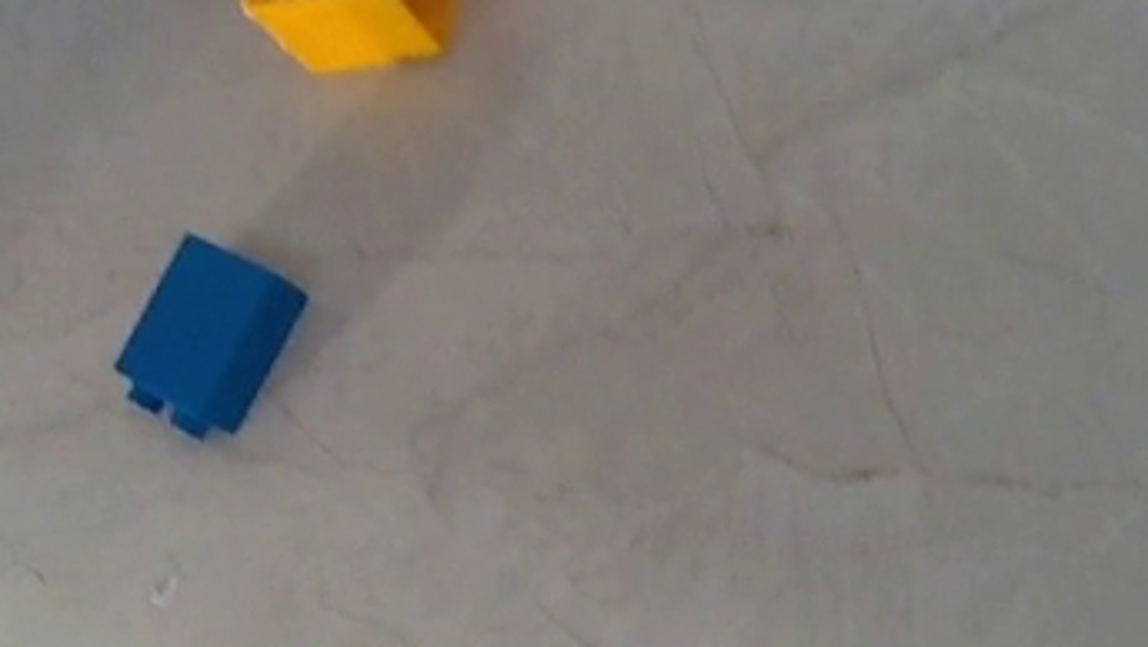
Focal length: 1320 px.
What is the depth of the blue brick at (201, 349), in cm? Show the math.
Actual size ≈ 4.1 cm
Opposite edges: (166, 415), (250, 260)
Apparent size = sqrt((250 - 166)^2 + (415 - 260)^2) = 176 px
Depth = focal length * actual size / apparent size = 1320 * 4.1 / 176 = 30.7 cm
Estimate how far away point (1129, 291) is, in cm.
23.2
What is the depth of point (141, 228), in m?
0.35
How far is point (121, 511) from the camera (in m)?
0.33
